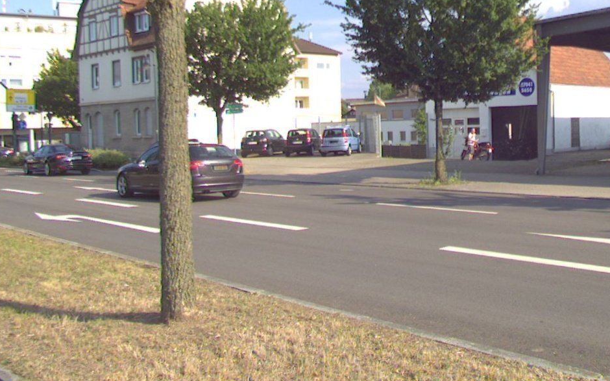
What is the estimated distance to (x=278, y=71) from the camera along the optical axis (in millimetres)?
26041

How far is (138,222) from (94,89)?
3415 cm

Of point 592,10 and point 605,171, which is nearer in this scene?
point 592,10

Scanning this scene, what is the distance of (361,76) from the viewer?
68.7 feet

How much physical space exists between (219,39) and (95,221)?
550 inches

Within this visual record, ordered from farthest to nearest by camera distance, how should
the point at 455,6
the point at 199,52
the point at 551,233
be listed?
the point at 199,52 → the point at 455,6 → the point at 551,233

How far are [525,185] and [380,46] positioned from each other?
20.2 feet

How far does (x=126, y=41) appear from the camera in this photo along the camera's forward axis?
131 ft

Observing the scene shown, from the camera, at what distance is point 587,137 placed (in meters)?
32.6

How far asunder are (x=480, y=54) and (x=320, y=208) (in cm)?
699

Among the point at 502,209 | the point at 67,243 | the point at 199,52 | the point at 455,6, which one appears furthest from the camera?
the point at 199,52

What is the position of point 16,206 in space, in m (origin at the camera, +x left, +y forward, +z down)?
(6.77, 17.03, 0.30)

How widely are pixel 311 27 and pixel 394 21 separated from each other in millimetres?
9099

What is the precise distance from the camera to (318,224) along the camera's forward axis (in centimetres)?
1152

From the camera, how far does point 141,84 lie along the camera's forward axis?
3942 cm

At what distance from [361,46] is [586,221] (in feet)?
37.3

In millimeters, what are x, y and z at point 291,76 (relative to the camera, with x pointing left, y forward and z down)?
(524, 27673, -4701)

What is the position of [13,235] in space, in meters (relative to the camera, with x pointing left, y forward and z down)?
(4.21, 10.56, 0.60)

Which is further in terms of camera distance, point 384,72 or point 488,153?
point 488,153

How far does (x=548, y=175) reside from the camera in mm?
19730

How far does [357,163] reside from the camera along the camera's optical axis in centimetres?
3129

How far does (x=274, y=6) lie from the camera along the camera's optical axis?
26575 mm

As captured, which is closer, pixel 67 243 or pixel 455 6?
pixel 67 243
